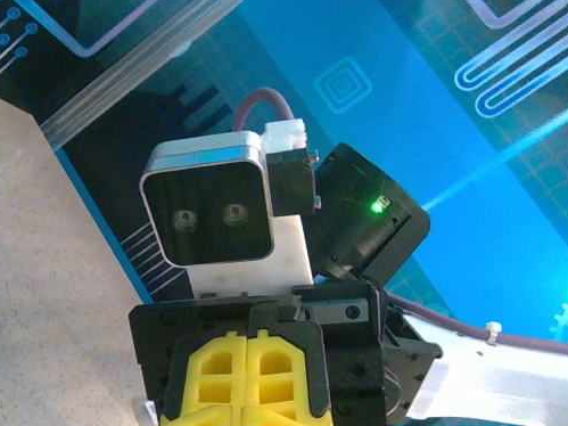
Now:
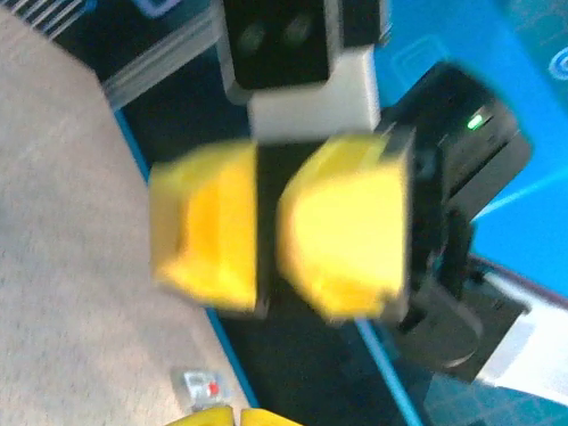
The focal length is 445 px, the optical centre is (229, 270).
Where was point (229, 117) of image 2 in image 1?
hidden
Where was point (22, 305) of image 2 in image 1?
out of view
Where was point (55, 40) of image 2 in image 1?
out of view
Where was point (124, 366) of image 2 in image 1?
[84, 404]
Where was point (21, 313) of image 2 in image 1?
out of view
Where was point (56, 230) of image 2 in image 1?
[4, 280]
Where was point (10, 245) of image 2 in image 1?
out of view
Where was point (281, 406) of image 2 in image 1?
hidden
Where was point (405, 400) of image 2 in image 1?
hidden
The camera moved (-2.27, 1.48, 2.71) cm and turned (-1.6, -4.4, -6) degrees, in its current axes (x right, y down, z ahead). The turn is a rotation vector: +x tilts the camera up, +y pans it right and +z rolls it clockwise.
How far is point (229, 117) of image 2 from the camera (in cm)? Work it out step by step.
In image 1: hidden, so can't triangulate
Depth ≈ 77.9 cm
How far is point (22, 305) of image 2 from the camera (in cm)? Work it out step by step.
In image 1: out of view, so can't triangulate
Depth ≈ 35.7 cm
